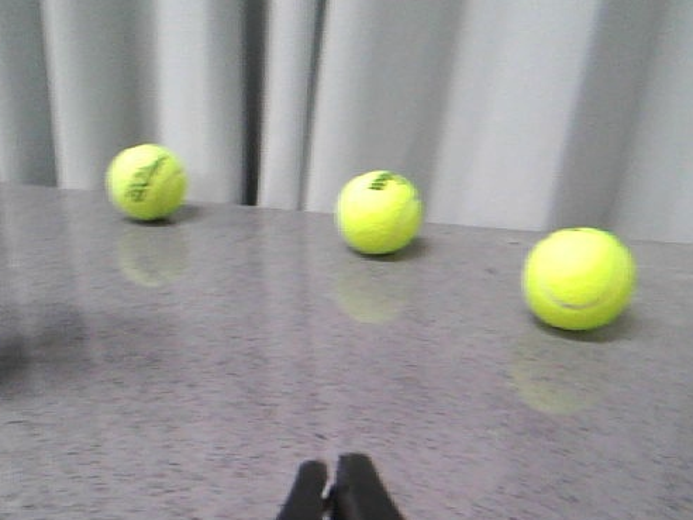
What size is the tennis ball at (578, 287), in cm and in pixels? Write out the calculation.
Actual span ~ 6.3 cm
Opposite edges: (578, 228), (578, 329)
Apparent span = 329 - 228 = 101 px
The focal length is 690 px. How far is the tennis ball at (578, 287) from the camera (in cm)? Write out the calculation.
Depth = focal length * actual span / apparent span = 690 * 6.3 / 101 = 43.0 cm
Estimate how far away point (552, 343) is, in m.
0.437
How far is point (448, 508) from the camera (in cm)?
29.7
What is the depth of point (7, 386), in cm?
37.1
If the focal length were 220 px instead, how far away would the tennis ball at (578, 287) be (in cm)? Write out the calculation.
Depth = focal length * actual span / apparent span = 220 * 6.3 / 101 = 13.7 cm
